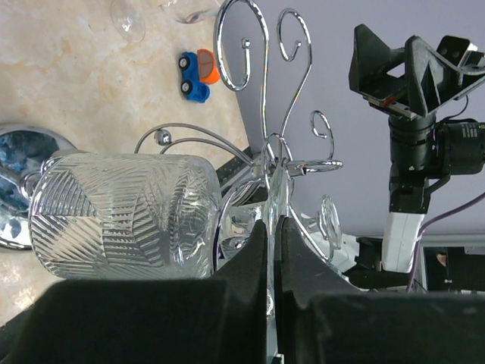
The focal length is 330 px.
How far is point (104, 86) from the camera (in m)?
0.49
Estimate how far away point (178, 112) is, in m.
0.64
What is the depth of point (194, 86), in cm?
64.5
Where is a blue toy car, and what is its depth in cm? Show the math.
Location: (195, 89)
Endpoints: (181, 55), (199, 101)
Apparent size = √((199 − 181)² + (101 − 55)²) = 49 px
Real size ≈ 9.7 cm
Distance = focal length × real size / apparent size = 330 × 9.7 / 49 = 65.3 cm
